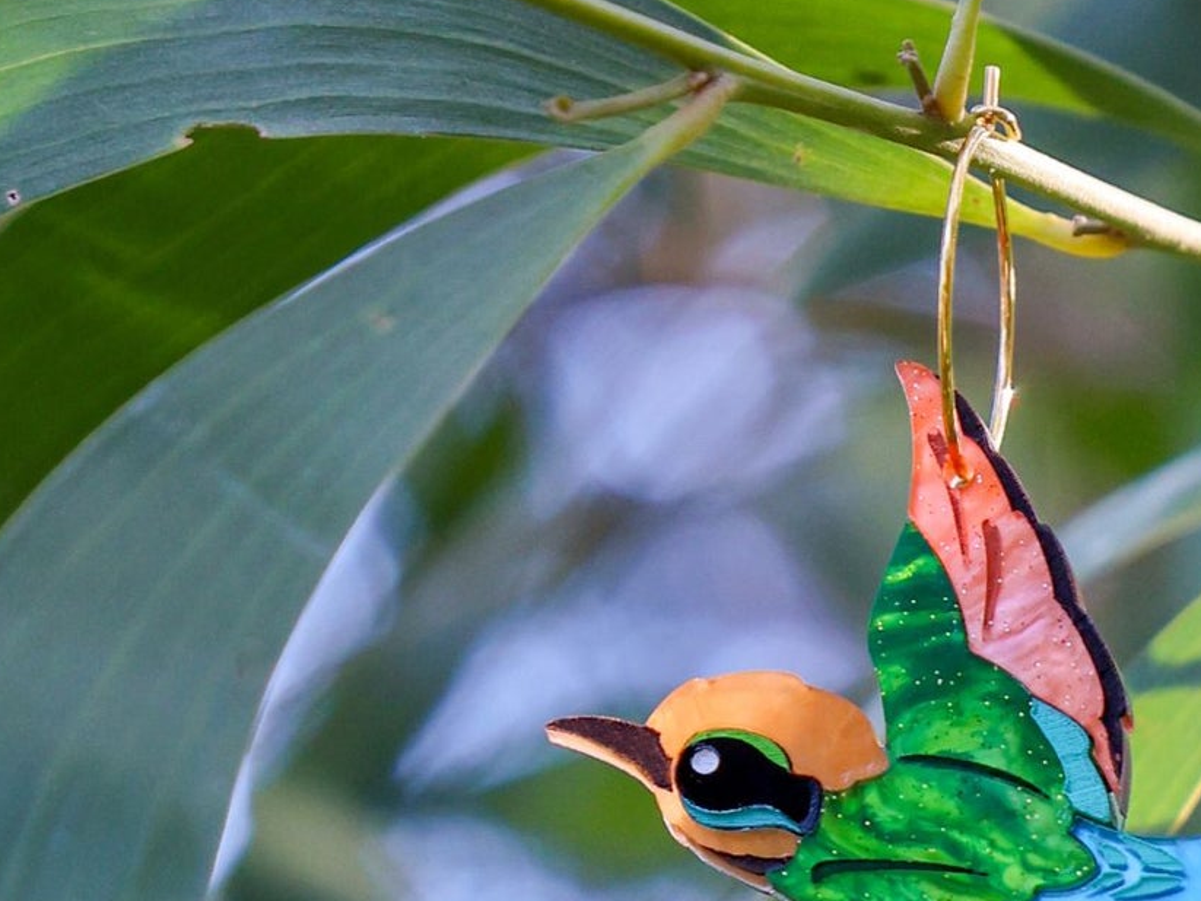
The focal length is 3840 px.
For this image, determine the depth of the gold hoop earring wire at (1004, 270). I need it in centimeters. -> 23.2 cm
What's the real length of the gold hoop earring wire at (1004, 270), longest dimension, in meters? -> 0.023 m
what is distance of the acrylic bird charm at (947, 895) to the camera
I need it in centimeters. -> 21.2 cm
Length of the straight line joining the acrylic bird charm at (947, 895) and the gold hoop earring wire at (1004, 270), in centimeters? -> 4.2 cm
